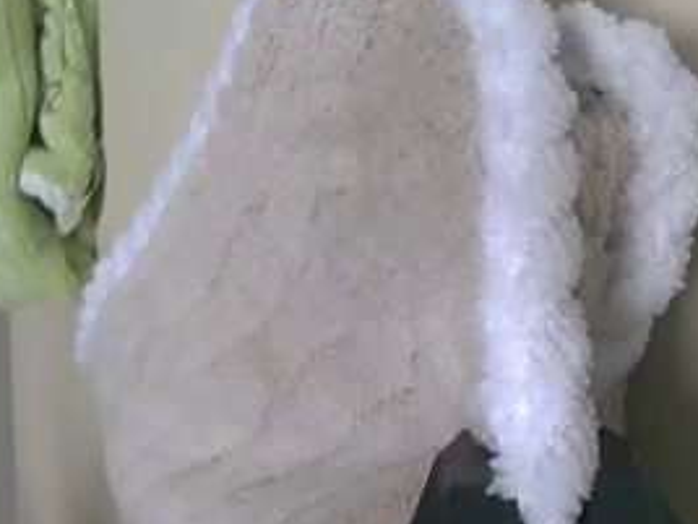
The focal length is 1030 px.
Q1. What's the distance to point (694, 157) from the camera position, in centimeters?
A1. ~11.7cm

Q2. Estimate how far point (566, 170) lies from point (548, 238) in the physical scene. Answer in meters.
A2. ~0.008m

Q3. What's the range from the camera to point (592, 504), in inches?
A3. ~3.8in

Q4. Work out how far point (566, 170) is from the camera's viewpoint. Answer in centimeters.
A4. ~10.9cm

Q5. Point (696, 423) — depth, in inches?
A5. ~5.8in

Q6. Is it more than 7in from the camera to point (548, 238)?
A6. nope

